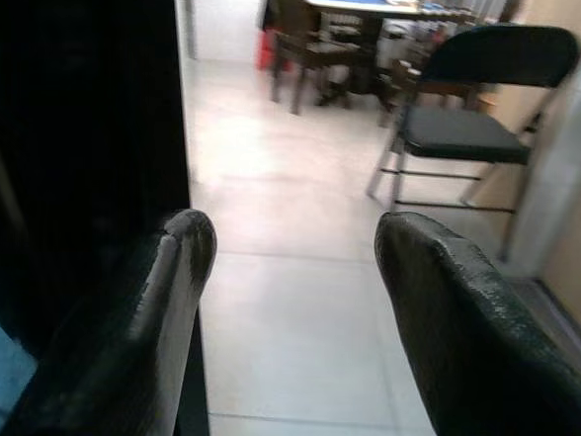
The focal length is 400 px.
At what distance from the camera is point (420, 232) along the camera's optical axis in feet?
0.254

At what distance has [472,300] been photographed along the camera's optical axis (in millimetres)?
62

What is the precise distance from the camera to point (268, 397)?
850 millimetres

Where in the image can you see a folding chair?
(469, 117)

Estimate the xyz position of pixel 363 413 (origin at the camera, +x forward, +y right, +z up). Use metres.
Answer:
(0.836, 0.150, -0.405)

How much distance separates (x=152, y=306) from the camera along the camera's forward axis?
61 millimetres

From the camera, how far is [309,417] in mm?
827

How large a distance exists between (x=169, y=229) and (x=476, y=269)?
0.187ft

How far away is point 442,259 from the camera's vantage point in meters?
0.070

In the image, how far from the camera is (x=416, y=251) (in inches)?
3.01

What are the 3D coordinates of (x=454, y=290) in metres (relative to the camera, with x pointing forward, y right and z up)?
(0.065, 0.026, -0.012)

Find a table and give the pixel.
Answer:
(361, 8)

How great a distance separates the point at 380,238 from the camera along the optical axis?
10.6 centimetres
